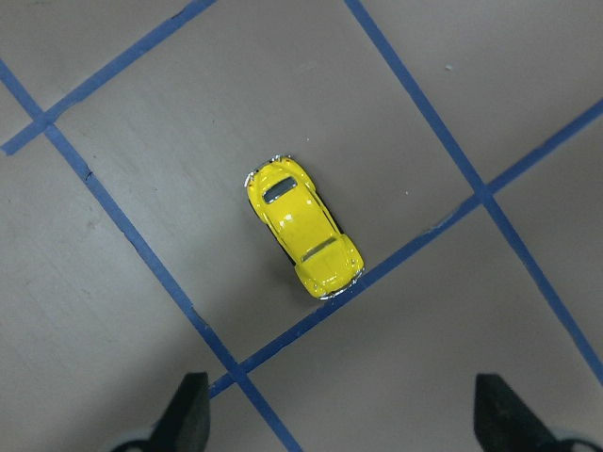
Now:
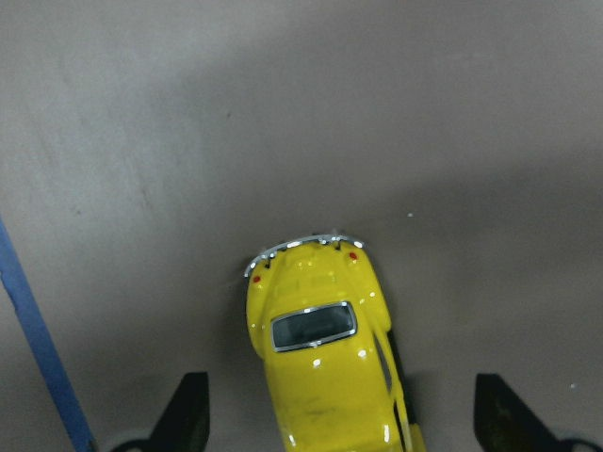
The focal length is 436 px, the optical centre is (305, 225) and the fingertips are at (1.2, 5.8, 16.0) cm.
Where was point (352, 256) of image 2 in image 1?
[287, 161]
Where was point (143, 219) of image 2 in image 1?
[188, 182]
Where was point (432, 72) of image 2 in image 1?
[295, 75]
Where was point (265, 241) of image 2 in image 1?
[248, 170]
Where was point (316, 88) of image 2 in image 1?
[248, 97]
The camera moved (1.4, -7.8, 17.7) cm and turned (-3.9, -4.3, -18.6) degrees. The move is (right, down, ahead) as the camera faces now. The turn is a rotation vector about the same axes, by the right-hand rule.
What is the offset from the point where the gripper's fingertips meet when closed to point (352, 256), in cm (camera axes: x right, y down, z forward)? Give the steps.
Match in image 1: (287, 161)
Lens distortion: small
Corrected for the turn = (287, 161) rotated by (3.9, 4.3, 18.6) degrees = (346, 134)
Disparity in y = 134 - 256 = -122 px
Pixels from centre = 134 - 225 = -91 px
Depth = (focal length * move down - pixels from centre * move ahead) / disparity = (436 * (-7.8) - (-91) * 17.7) / (-122) = (-3400.8 - (-1610.7)) / (-122) = -1790.1 / (-122) = 14.7 cm
Right of the camera = (x - centre x) * depth / focal length = (352 - 305) * 14.7 / 436 = 1.6 cm
Down from the camera = (y - centre y) * depth / focal length = (256 - 225) * 14.7 / 436 = 1.0 cm
Offset = (right, down, depth) - fingertips = (1.6, 1.0, 14.7) - (1.2, 5.8, 16.0) = (0.4, -4.8, -1.3) cm
Would the fingertips close on that exact spot? no
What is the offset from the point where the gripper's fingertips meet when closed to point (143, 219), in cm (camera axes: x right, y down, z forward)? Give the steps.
Match in image 1: (188, 182)
Lens distortion: small
Corrected for the turn = (188, 182) rotated by (3.9, 4.3, 18.6) degrees = (245, 123)
Disparity in x = 245 - 143 = 102 px
Pixels from centre = 245 - 305 = -60 px
Depth = (focal length * move right - pixels from centre * move ahead) / disparity = (436 * 1.4 - (-60) * 17.7) / 102 = (610.4 - (-1062)) / 102 = 1672.4 / 102 = 16.4 cm
Right of the camera = (x - centre x) * depth / focal length = (143 - 305) * 16.4 / 436 = -6.1 cm
Down from the camera = (y - centre y) * depth / focal length = (219 - 225) * 16.4 / 436 = -0.2 cm
Offset = (right, down, depth) - fingertips = (-6.1, -0.2, 16.4) - (1.2, 5.8, 16.0) = (-7.3, -6.0, 0.4) cm
Would the fingertips close on that exact spot? no
